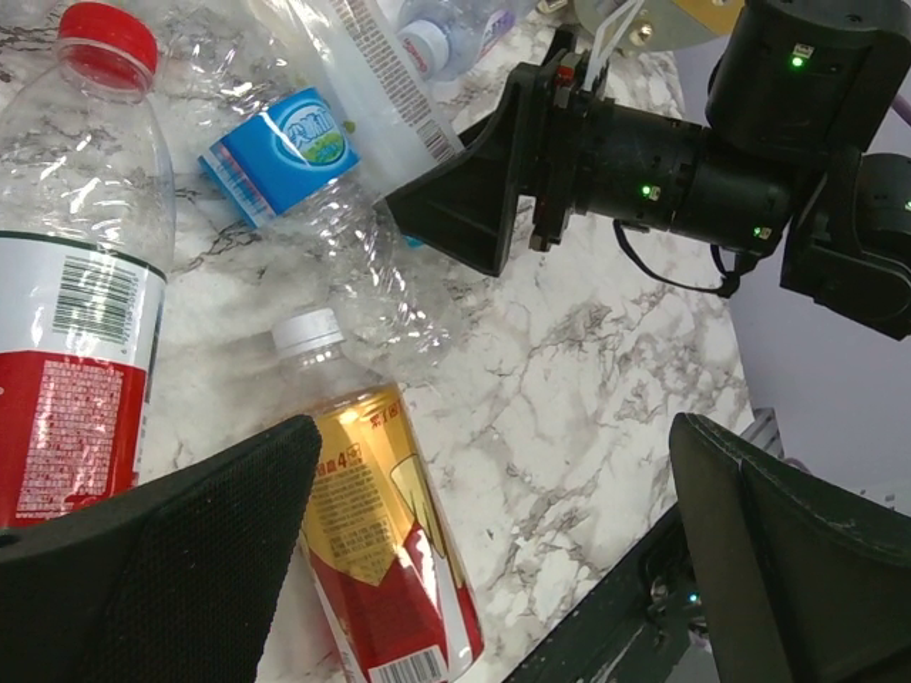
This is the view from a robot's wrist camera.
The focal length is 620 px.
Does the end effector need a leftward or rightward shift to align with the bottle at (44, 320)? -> left
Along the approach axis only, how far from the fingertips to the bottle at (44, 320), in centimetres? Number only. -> 5
